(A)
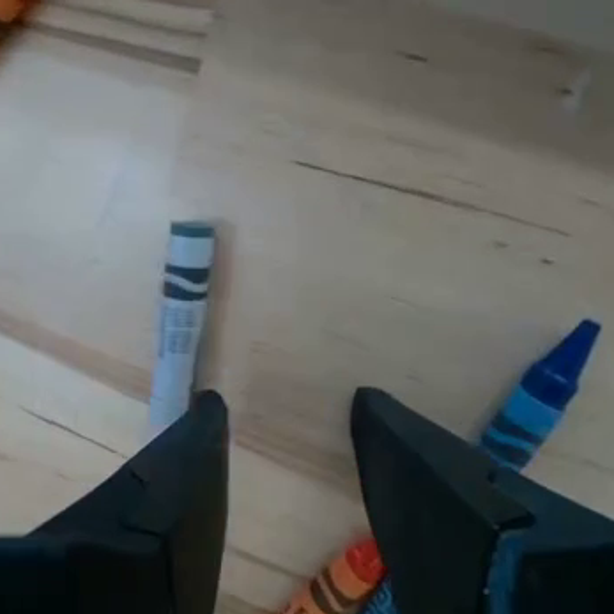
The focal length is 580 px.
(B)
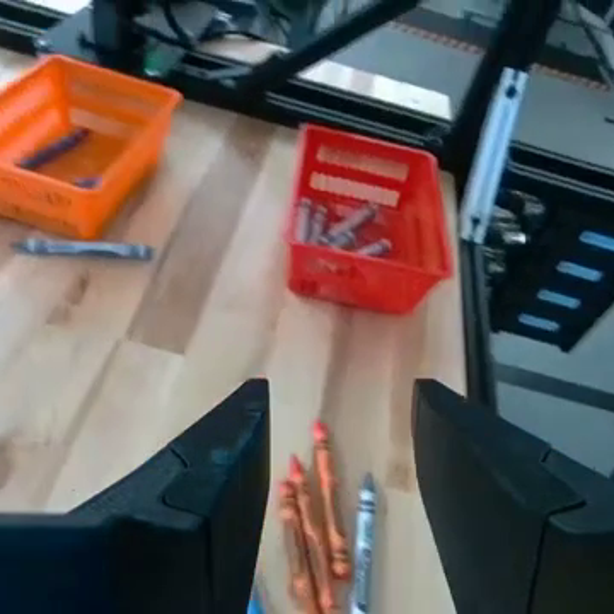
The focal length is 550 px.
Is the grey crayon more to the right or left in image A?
left
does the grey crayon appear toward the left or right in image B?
left
